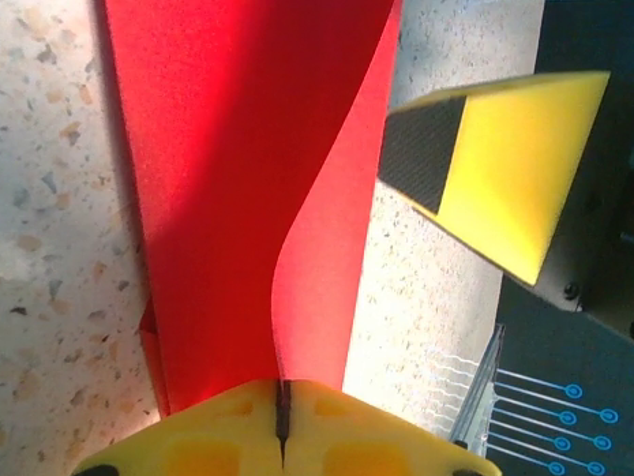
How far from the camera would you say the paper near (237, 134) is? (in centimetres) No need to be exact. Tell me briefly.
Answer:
In this image, the depth of the paper near (237, 134) is roughly 9 centimetres.
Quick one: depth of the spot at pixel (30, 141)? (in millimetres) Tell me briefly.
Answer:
Seen from the camera, the spot at pixel (30, 141) lies at a depth of 62 millimetres.
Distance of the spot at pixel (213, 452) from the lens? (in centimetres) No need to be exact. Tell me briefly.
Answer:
Relative to the camera, the spot at pixel (213, 452) sits at a depth of 7 centimetres.
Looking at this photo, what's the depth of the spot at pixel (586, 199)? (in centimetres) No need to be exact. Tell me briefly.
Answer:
From the lens, the spot at pixel (586, 199) is about 15 centimetres away.
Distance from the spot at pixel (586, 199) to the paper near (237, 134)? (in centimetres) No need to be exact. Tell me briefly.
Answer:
The straight-line distance between the paper near (237, 134) and the spot at pixel (586, 199) is 10 centimetres.
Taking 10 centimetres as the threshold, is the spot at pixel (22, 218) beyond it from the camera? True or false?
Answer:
False
